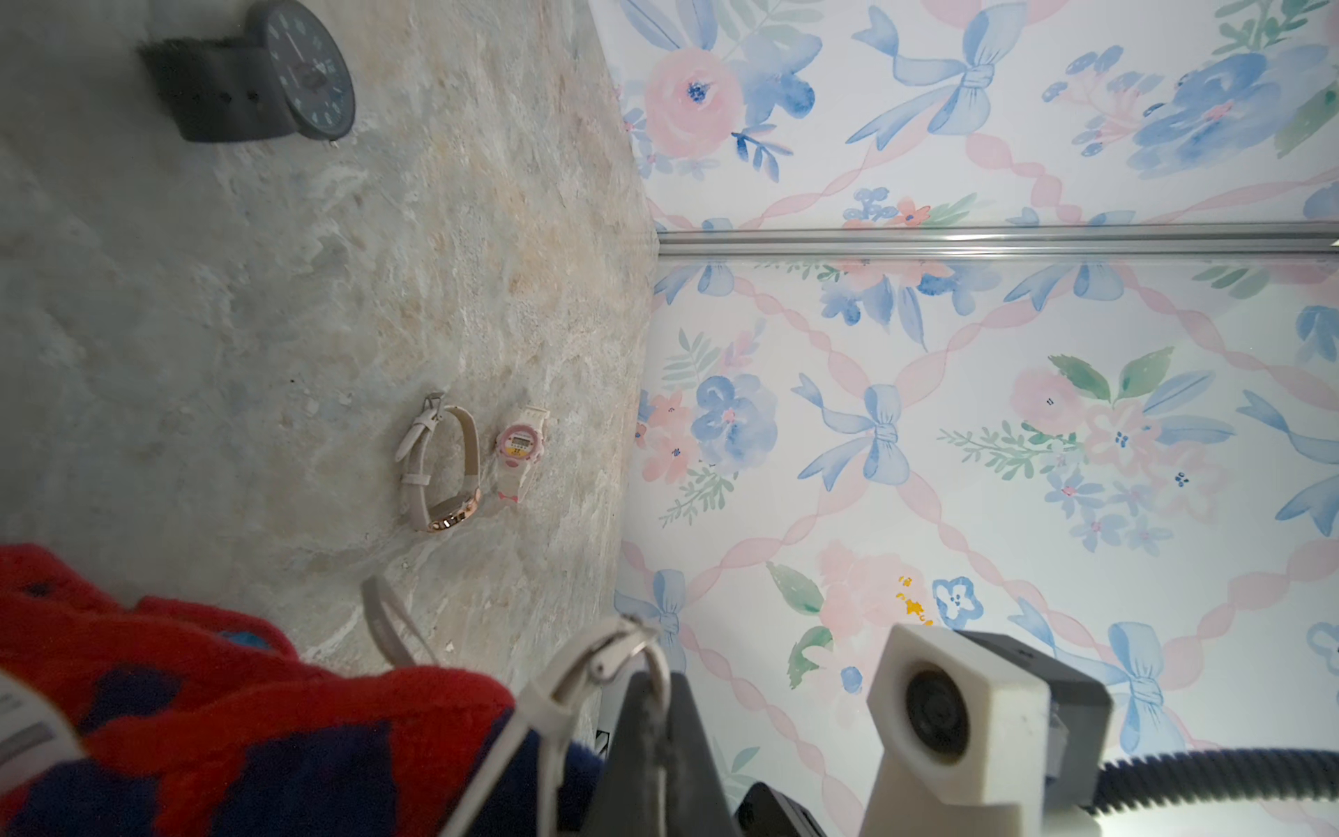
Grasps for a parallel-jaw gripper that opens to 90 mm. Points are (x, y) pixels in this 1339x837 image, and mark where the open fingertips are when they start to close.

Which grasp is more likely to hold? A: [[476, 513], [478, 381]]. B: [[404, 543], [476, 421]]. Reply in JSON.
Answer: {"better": "B", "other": "misses"}

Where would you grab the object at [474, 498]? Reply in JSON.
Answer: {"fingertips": [[424, 550], [447, 384]]}

